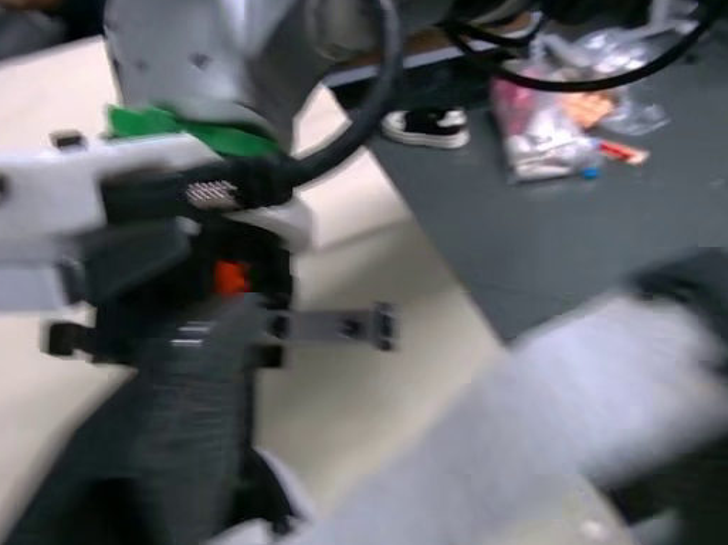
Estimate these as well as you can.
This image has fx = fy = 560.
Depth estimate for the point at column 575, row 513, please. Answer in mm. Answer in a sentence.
The depth is 183 millimeters.
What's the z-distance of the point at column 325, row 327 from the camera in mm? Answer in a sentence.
Its depth is about 154 millimeters.
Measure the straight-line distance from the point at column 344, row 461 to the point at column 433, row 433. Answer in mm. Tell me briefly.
Best guess: 131 millimeters.
